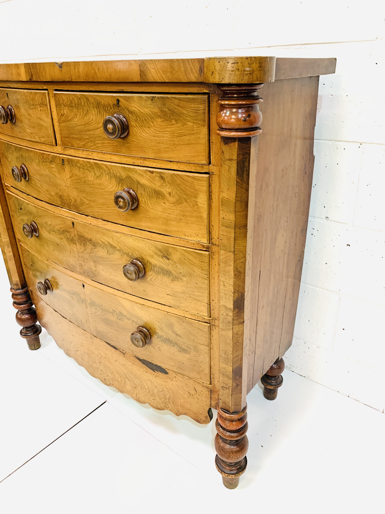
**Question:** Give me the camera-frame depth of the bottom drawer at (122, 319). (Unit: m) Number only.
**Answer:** 1.84

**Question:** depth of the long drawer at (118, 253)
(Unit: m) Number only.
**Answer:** 1.74

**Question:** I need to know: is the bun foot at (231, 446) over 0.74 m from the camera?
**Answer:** Yes

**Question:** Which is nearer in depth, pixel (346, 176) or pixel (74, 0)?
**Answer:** pixel (346, 176)

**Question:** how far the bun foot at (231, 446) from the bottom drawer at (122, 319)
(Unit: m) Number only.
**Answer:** 0.52

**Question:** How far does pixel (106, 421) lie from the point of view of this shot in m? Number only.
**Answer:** 2.11

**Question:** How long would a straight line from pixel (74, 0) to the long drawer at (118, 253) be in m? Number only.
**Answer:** 1.35

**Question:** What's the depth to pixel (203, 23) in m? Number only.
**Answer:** 2.08

